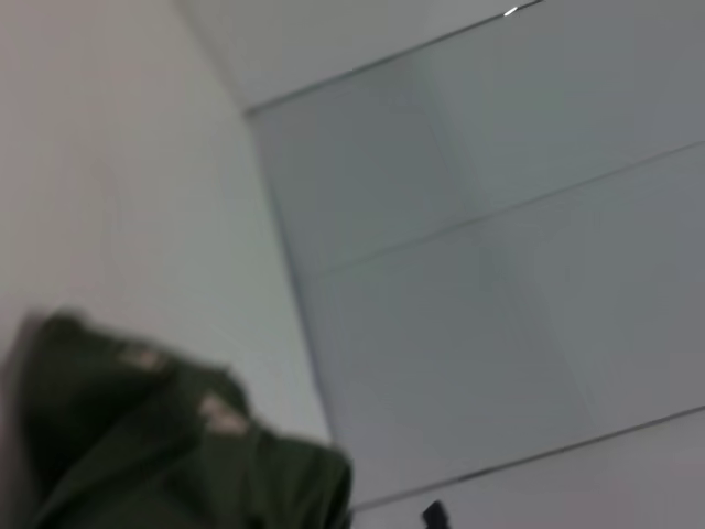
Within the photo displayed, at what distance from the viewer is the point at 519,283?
1002 millimetres

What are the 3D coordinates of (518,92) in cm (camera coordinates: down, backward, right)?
(-29.9, -113.8, 29.2)

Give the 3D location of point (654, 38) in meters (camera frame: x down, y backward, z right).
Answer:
(-0.381, -1.113, 0.509)

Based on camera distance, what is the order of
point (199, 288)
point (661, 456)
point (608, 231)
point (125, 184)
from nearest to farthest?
point (125, 184) → point (199, 288) → point (661, 456) → point (608, 231)

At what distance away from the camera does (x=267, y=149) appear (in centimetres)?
122.2

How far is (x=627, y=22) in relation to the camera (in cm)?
113.6

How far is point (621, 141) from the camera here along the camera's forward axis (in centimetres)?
105.5

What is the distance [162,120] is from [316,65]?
550mm

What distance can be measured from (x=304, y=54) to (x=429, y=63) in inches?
8.77

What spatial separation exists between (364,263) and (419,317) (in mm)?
132

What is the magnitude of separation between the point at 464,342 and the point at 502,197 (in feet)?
0.810

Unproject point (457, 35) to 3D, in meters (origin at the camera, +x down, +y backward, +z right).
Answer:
(-0.420, -1.213, 0.202)

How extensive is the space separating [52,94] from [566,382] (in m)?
0.739

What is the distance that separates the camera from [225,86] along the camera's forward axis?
115.9cm

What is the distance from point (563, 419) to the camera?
0.910m

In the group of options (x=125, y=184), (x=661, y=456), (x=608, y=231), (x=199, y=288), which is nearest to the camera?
(x=125, y=184)

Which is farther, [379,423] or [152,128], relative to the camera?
[379,423]

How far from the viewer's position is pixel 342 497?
53.0 centimetres

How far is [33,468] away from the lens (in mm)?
298

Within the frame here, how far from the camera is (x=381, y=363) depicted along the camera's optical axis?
3.295 ft

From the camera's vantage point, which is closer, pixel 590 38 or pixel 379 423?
pixel 379 423
